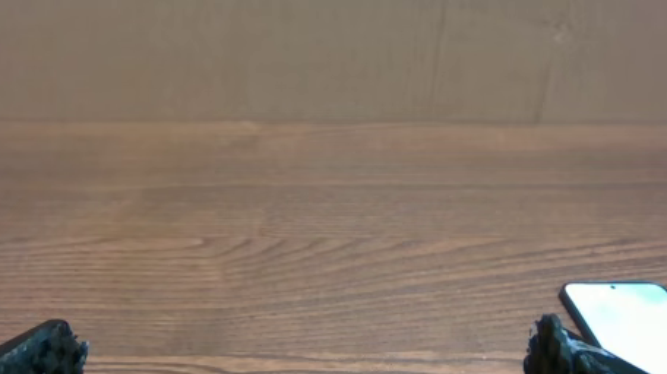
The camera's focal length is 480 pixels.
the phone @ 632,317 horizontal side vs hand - Right
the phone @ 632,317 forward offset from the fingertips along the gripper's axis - 18 centimetres
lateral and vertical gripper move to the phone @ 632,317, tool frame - 22 centimetres to the right; 15 centimetres down
